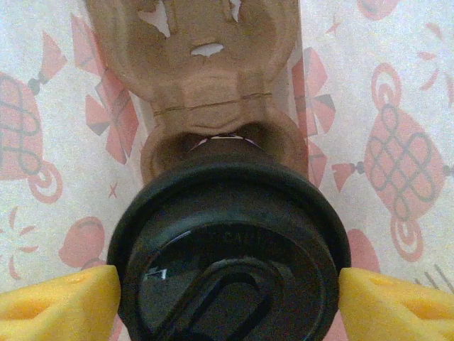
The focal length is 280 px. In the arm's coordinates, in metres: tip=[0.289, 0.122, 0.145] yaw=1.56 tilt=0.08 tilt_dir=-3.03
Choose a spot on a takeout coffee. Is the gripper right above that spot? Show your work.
Takeout coffee: at (230, 262)
Going straight down, the gripper lands at: (228, 280)
Gap right in the picture: about 0.001 m
Gap up in the picture: about 0.017 m
Picture right, in the arm's axes = (cos(yaw), sin(yaw)) = (cos(1.56), sin(1.56)) = (0.011, 1.000)
Picture up, in the arm's axes = (-sin(yaw), cos(yaw)) = (-1.000, 0.011)
Move = gap right * picture right + gap up * picture up = 0.001 * (0.011, 1.000) + 0.017 * (-1.000, 0.011) = (-0.017, 0.001) m
Goal = tip + move = (0.289, 0.122) + (-0.017, 0.001) = (0.272, 0.123) m
Distance to move = sqrt((-0.017)^2 + 0.001^2) = 0.017 m
Lined up (within 0.02 m)? 0.017 < 0.02, so yes
